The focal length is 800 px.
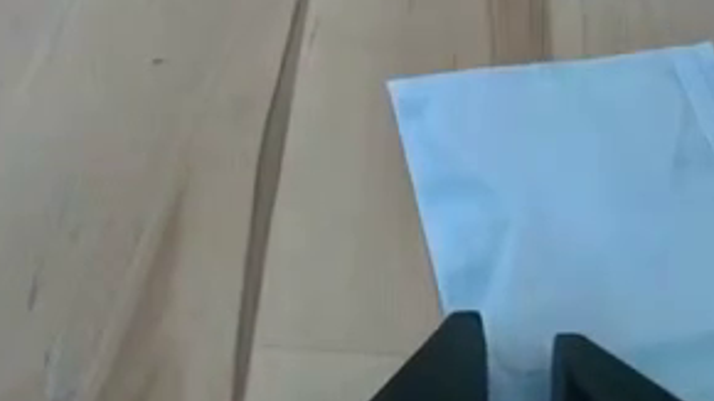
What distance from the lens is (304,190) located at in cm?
11.0

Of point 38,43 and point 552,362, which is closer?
point 552,362

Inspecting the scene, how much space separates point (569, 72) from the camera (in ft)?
0.396

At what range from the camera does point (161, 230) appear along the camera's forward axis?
0.352 ft

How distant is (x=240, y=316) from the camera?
0.331ft

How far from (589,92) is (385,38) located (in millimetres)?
32

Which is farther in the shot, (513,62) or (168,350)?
(513,62)

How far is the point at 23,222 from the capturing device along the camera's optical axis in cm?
10.9

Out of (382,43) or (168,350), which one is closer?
(168,350)

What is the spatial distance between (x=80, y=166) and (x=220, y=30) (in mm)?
29

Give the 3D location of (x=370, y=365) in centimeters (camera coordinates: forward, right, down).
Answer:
(9.7, 0.2, 2.0)

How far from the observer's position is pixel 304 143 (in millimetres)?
114

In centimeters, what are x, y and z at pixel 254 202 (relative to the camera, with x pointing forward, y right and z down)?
(10.9, -1.3, 0.0)

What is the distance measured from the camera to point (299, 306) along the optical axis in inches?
3.99

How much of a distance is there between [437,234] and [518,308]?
0.015 metres

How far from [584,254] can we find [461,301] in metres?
0.019

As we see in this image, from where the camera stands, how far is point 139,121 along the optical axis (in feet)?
0.381

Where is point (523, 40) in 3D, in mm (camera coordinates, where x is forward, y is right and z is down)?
(124, 26, -25)

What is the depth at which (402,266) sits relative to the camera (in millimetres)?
104
